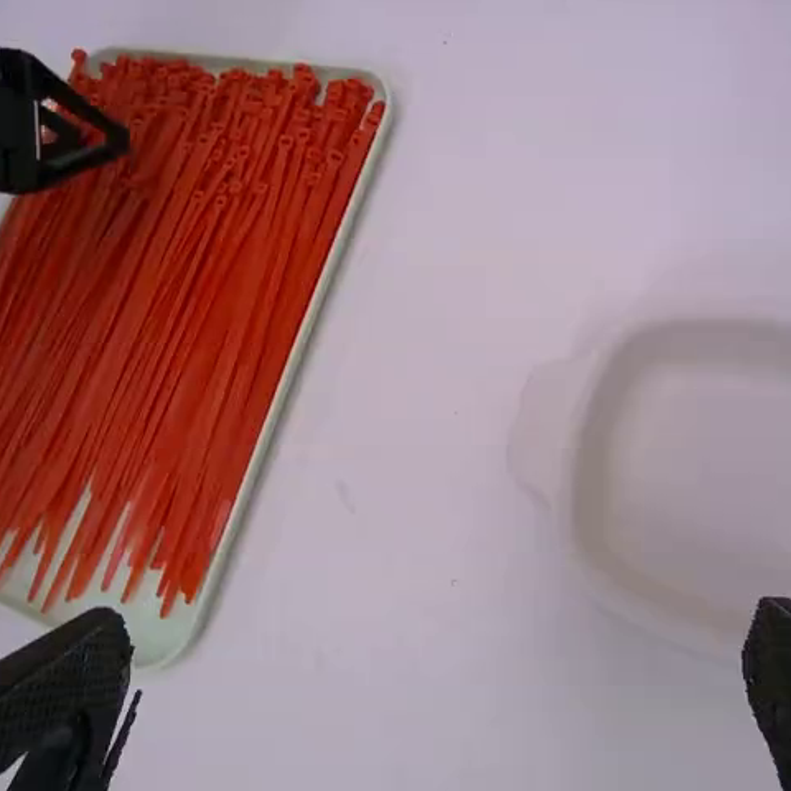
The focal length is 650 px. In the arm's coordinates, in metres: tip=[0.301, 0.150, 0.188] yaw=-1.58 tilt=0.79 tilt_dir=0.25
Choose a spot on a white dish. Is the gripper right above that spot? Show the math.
White dish: at (762, 478)
Going straight down, the gripper lands at: (562, 615)
Error right in the image ≈ 0.093 m
Error up in the image ≈ 0.059 m
Image right, in the arm's axes = (cos(yaw), sin(yaw)) = (cos(-1.58), sin(-1.58)) = (-0.009, -1.000)
Image up, in the arm's axes = (-sin(yaw), cos(yaw)) = (1.000, -0.009)
Move = error right * image right + error up * image up = 0.093 * (-0.009, -1.000) + 0.059 * (1.000, -0.009) = (0.058, -0.094) m
Target = tip + move = (0.301, 0.150) + (0.058, -0.094) = (0.359, 0.056) m
Distance to move = sqrt(0.058^2 + (-0.094)^2) = 0.110 m
Lined up (within 0.02 m)? 0.110 >= 0.02, so no
